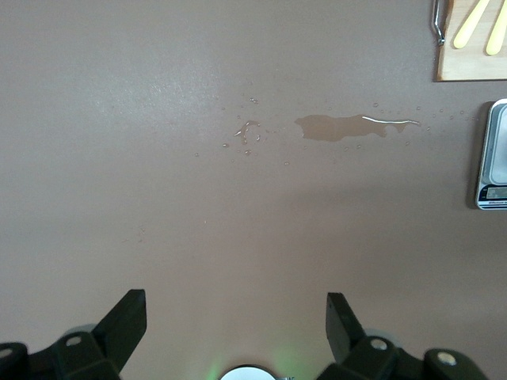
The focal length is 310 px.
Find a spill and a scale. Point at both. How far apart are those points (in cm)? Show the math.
Spill: pixel (319, 127), depth ~ 56.6 cm
Scale: pixel (492, 184), depth ~ 55.4 cm
Offset in the image plane ~ 33.1 cm
Depth offset = 56.6 - 55.4 = 1.2 cm
Total distance = sqrt(offset in the image plane**2 + depth offset**2) = sqrt(33.1**2 + 1.2**2) = 33.1 cm
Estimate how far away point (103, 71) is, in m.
0.544
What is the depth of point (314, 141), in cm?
57.3
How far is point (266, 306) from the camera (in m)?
0.662
